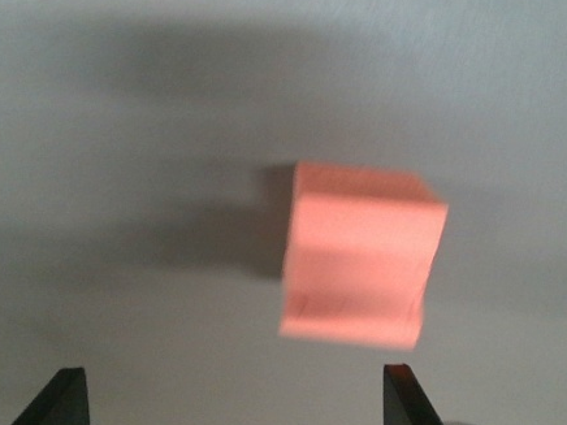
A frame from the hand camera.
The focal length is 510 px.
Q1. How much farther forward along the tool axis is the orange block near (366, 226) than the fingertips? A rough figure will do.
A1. approximately 0.04 m

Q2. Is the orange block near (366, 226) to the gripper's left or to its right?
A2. right

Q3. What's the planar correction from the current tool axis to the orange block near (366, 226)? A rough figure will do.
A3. right by 0.05 m and up by 0.04 m

